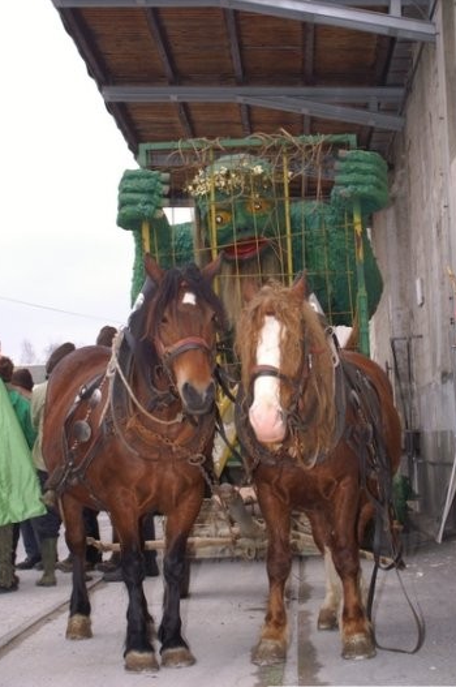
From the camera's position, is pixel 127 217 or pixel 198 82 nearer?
pixel 127 217

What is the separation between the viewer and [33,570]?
10.6 m

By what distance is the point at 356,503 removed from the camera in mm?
5587

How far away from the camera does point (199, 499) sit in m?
5.72

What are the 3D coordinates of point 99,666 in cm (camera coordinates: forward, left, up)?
(553, 67, -169)

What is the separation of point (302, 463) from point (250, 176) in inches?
156

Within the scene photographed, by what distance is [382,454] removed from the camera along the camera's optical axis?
5915 mm

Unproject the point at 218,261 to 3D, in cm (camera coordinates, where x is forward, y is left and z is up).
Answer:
(565, 5, 44)

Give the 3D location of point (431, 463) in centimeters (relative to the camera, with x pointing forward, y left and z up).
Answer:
(1231, -238, -140)

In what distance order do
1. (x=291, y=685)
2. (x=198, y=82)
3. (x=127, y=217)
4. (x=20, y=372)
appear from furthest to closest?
1. (x=198, y=82)
2. (x=20, y=372)
3. (x=127, y=217)
4. (x=291, y=685)

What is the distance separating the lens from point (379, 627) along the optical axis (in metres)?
6.37

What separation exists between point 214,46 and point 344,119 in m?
2.32

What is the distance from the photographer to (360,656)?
17.5 ft

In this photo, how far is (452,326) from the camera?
10.5m

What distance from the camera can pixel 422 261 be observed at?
43.2 ft

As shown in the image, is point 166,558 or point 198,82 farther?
point 198,82

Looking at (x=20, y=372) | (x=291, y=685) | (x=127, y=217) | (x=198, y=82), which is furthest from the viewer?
(x=198, y=82)

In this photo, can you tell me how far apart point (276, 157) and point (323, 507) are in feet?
13.2

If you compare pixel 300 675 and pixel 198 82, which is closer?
pixel 300 675

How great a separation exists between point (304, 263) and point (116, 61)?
5.05 metres

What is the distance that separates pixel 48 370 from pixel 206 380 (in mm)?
4392

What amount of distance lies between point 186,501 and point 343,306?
426cm

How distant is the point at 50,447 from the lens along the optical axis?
23.2 ft
